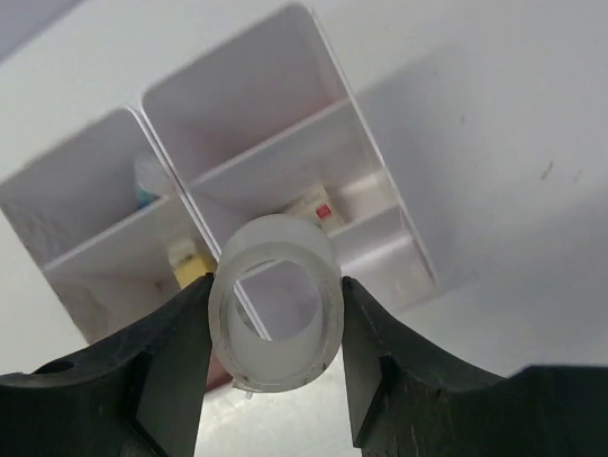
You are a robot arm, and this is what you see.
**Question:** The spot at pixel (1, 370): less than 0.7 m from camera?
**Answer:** yes

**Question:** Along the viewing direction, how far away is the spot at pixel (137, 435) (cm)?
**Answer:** 7.4

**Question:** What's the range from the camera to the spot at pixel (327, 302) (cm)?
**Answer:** 13.7

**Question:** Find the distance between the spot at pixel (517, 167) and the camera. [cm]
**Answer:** 29.2

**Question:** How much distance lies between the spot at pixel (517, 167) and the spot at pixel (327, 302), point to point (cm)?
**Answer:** 21.4

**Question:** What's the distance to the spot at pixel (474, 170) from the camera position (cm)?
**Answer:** 29.9

